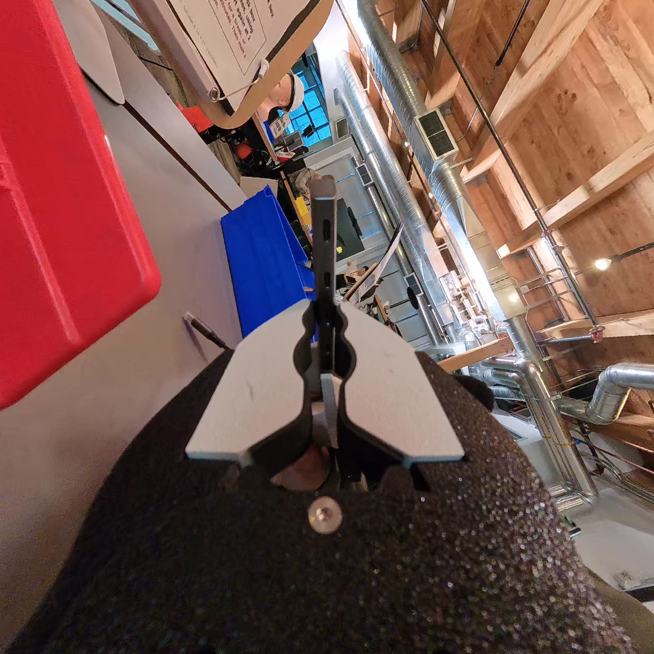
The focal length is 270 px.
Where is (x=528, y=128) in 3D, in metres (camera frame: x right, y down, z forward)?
(2.285, -2.246, 3.106)

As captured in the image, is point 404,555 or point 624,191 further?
point 624,191

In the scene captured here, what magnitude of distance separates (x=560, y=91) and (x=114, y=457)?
411.2 cm

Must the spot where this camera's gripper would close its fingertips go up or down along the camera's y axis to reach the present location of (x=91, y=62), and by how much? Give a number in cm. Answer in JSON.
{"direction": "up", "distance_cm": 25.7}

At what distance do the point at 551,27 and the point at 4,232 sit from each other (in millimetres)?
3566

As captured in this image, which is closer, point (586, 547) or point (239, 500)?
point (239, 500)

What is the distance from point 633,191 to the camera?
2.366 meters

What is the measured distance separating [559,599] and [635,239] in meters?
3.798

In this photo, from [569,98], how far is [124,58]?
3.791 meters

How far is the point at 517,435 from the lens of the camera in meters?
3.848

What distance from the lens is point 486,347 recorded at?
13.166 ft

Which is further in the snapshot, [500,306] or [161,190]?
[500,306]

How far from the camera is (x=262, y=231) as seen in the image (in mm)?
431

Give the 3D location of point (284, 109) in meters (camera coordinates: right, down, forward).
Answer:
(-0.318, -1.632, 2.059)

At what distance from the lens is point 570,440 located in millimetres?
3054

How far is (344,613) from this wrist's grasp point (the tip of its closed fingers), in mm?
116

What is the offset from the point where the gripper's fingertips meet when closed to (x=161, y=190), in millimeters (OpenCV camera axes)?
(-193, -149, 178)

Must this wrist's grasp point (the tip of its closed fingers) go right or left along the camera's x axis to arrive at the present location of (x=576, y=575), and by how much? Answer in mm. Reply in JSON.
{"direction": "right", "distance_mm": 42}

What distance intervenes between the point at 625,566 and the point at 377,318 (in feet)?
9.956

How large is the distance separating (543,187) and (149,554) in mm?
4412

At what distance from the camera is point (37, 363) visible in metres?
0.074

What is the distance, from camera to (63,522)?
0.388 ft

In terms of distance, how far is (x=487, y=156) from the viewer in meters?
3.581

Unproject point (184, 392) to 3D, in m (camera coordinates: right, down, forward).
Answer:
(-0.040, 0.019, 0.078)

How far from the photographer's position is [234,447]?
0.210 feet

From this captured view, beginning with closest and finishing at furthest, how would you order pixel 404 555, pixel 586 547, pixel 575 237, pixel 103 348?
pixel 404 555 < pixel 103 348 < pixel 586 547 < pixel 575 237

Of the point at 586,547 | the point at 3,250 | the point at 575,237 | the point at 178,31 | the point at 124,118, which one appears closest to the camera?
the point at 3,250
